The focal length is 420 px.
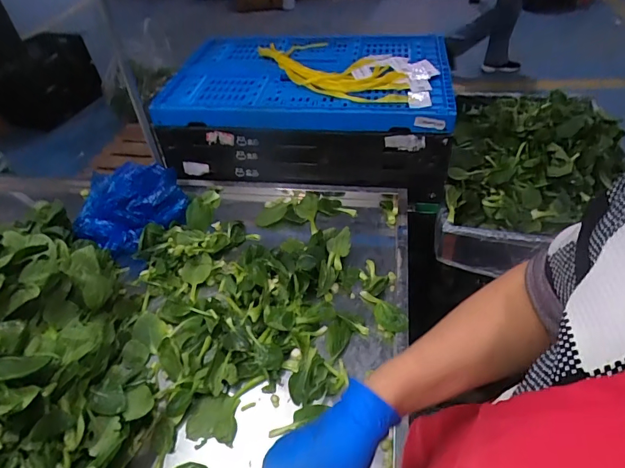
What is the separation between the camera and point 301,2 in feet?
8.29

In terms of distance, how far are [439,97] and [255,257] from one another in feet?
1.43

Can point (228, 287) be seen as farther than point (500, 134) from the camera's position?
No

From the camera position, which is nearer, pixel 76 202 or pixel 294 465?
pixel 294 465

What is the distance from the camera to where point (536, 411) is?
0.684 ft

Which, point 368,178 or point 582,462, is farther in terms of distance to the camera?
point 368,178

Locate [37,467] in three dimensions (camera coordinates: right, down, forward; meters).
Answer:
(-0.276, 0.234, 0.422)

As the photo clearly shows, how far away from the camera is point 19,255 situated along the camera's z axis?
559mm

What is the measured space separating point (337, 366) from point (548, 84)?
206.1 centimetres

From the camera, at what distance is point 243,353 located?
0.60m

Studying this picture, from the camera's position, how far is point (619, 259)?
221 mm

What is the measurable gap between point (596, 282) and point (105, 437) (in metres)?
0.49

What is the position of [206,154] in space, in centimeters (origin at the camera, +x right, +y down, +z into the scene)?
(-21.4, -16.1, 85.1)

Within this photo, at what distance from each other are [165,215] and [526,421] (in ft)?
2.27

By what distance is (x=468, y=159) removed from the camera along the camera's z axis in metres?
0.87

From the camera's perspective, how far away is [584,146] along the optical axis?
0.80 metres

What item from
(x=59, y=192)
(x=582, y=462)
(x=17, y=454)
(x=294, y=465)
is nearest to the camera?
(x=582, y=462)

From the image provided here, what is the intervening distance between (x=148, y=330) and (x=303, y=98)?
0.50m

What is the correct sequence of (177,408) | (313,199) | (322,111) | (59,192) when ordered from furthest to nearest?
(59,192) → (313,199) → (322,111) → (177,408)

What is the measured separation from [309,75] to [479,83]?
171.9cm

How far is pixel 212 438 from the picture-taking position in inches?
21.46

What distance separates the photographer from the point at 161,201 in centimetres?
76.9

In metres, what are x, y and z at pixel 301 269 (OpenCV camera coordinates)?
(-0.017, 0.056, 0.667)
